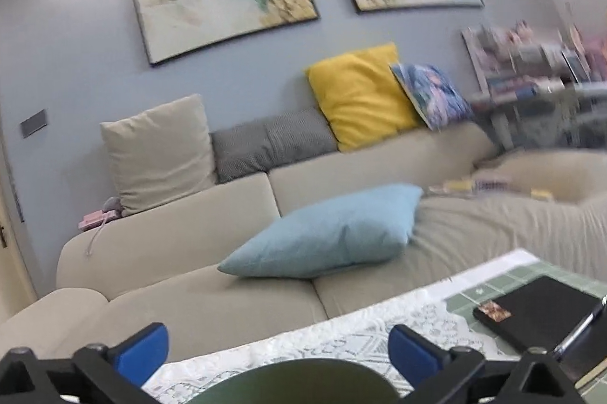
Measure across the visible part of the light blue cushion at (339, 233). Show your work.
Actual size ≈ 46.9 cm
Opposite edges: (221, 261), (415, 216)
Size in the image = √((415 - 221)² + (261 - 216)²) = 199 px
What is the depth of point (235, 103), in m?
1.42
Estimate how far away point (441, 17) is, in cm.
137.2
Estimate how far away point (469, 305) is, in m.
0.45
